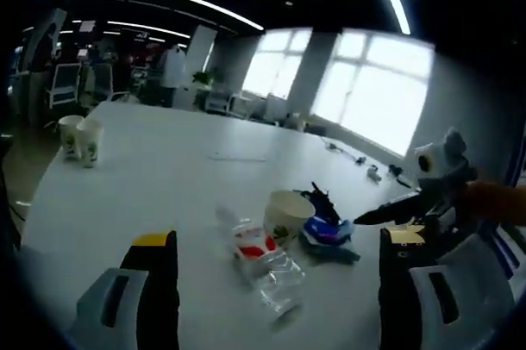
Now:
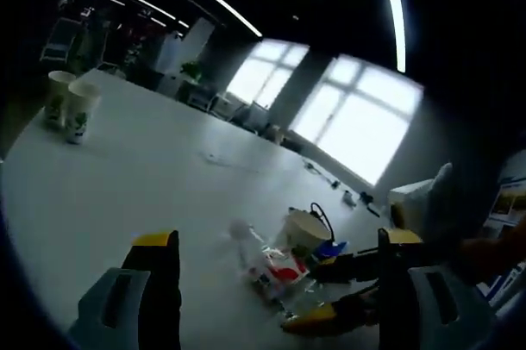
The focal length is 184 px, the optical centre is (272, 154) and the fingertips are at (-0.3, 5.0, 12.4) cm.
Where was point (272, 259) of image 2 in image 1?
[243, 239]
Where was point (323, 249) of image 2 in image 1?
[324, 229]
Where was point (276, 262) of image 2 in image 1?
[246, 242]
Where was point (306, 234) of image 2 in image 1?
[283, 214]
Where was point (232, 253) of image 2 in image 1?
[221, 238]
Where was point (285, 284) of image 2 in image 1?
[257, 262]
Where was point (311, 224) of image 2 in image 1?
[293, 204]
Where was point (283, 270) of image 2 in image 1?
[251, 249]
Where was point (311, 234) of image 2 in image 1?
[288, 213]
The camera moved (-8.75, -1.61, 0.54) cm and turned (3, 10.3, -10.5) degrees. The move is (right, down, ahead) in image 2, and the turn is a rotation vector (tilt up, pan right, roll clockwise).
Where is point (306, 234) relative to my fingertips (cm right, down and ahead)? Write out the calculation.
In image 1: (283, 214)
Lens distortion: small
Corrected for the turn = (283, 214) rotated by (-3, -10.3, 10.5) degrees = (237, 224)
Parallax in x = 237 - 306 = -69 px
Pixels from centre = 237 - 272 = -35 px
Depth = (focal length * move right - pixels from centre * move ahead) / parallax = (184 * (-8.75) - (-35) * 0.54) / (-69) = (-1610 - (-18.9)) / (-69) = -1591.1 / (-69) = 23.1 cm
Right of the camera ~ 4.6 cm
Down from the camera ~ 10.8 cm
Offset = (right, down, depth) - fingertips = (4.6, 10.8, 23.1) - (-0.3, 5.0, 12.4) = (4.9, 5.8, 10.7) cm
Would closing now pinch that exact spot? no
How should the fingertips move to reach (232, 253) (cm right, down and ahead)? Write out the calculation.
In image 1: (221, 238)
Lens distortion: large, but it has little effect on this depth
Corrected for the turn = (221, 238) rotated by (-3, -10.3, 10.5) degrees = (164, 242)
Parallax in x = 164 - 232 = -68 px
Pixels from centre = 164 - 272 = -108 px
Depth = (focal length * move right - pixels from centre * move ahead) / parallax = (184 * (-8.75) - (-108) * 0.54) / (-68) = (-1610 - (-58.32)) / (-68) = -1551.68 / (-68) = 22.8 cm
Right of the camera ~ -5.6 cm
Down from the camera ~ 13.9 cm
Offset = (right, down, depth) - fingertips = (-5.6, 13.9, 22.8) - (-0.3, 5.0, 12.4) = (-5.3, 8.9, 10.4) cm
Would closing now pinch that exact spot? no
